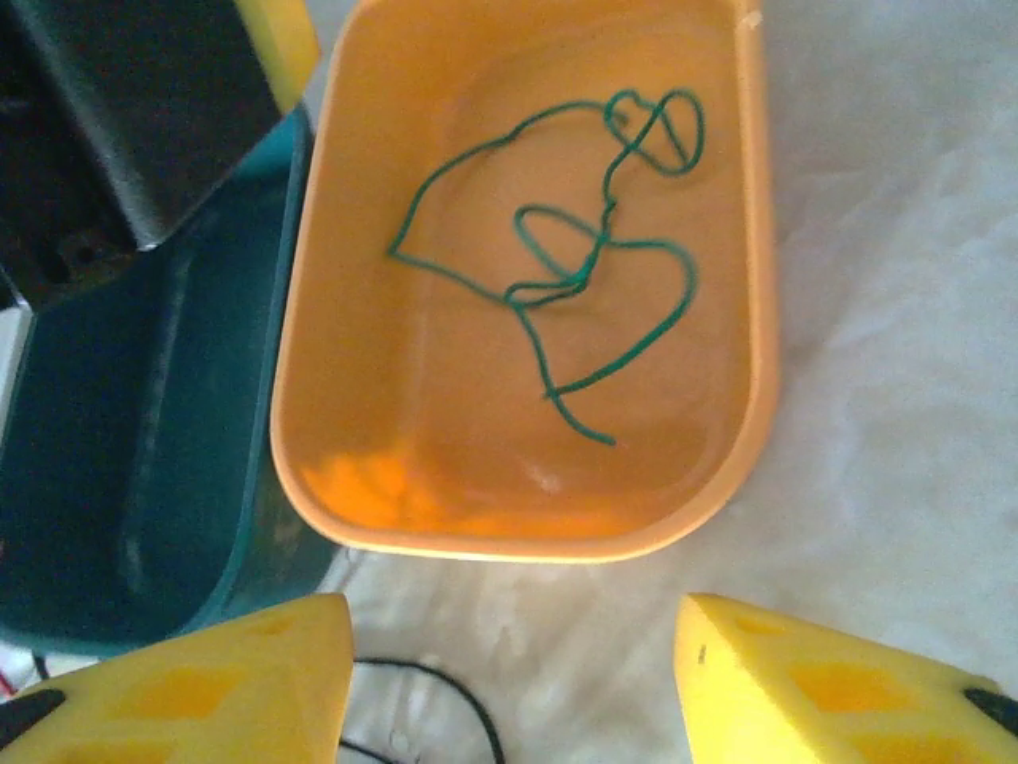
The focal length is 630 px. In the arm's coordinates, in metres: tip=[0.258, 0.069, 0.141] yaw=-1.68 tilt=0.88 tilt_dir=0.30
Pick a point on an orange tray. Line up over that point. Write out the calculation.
Orange tray: at (422, 444)
Where the gripper would land: (684, 612)
Offset right in the image ~ -0.101 m
Offset up in the image ~ 0.066 m
Image right, in the arm's axes = (cos(yaw), sin(yaw)) = (cos(-1.68), sin(-1.68)) = (-0.109, -0.994)
Image up, in the arm's axes = (-sin(yaw), cos(yaw)) = (0.994, -0.109)
Move = offset right * image right + offset up * image up = -0.101 * (-0.109, -0.994) + 0.066 * (0.994, -0.109) = (0.077, 0.093) m
New position = tip + move = (0.258, 0.069) + (0.077, 0.093) = (0.335, 0.162) m
Length of the move = sqrt(0.077**2 + 0.093**2) = 0.121 m
Lined up already (within 0.02 m)? 0.121 >= 0.02, so no
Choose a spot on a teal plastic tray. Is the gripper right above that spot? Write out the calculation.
Teal plastic tray: at (150, 529)
Where the gripper would land: (684, 612)
Offset right in the image ~ -0.264 m
Offset up in the image ~ 0.039 m
Image right, in the arm's axes = (cos(yaw), sin(yaw)) = (cos(-1.68), sin(-1.68)) = (-0.109, -0.994)
Image up, in the arm's axes = (-sin(yaw), cos(yaw)) = (0.994, -0.109)
Move = offset right * image right + offset up * image up = -0.264 * (-0.109, -0.994) + 0.039 * (0.994, -0.109) = (0.068, 0.258) m
New position = tip + move = (0.258, 0.069) + (0.068, 0.258) = (0.326, 0.327) m
Length of the move = sqrt(0.068**2 + 0.258**2) = 0.267 m
Lined up (within 0.02 m)? 0.267 >= 0.02, so no
